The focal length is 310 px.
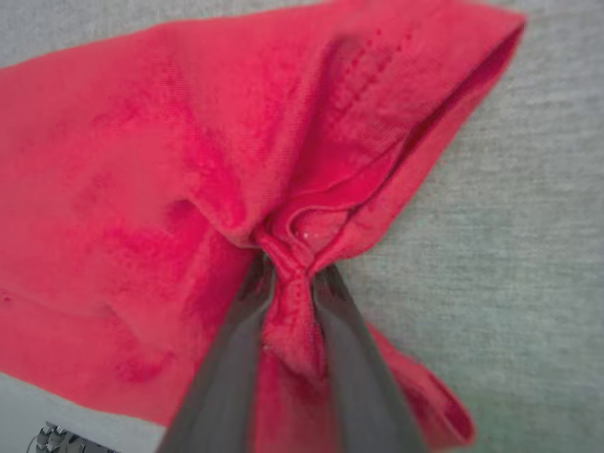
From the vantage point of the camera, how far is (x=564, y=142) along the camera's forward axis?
6.6 cm

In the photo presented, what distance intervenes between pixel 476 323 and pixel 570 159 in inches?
1.69

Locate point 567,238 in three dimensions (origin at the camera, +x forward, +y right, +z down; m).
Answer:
(0.070, 0.058, 0.003)

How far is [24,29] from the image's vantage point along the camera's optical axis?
107 millimetres

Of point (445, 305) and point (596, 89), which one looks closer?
point (596, 89)

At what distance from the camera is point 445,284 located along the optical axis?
81mm

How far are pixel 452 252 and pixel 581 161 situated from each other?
1.25 inches

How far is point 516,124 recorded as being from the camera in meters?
0.068

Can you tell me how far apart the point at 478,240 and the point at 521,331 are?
2.4 cm

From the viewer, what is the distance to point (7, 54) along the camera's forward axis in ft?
0.373

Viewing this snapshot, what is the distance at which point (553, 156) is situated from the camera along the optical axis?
0.067 metres

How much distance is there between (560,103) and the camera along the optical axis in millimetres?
65

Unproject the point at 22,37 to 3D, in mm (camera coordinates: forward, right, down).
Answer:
(109, -109, -74)

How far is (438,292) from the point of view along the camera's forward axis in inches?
3.25

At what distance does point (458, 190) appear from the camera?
0.251ft

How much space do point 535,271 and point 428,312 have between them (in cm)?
2.6

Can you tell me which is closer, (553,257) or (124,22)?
(553,257)

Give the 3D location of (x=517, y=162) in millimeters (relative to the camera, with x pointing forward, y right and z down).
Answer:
(70, 47, -14)

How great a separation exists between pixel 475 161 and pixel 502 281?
1.16 inches
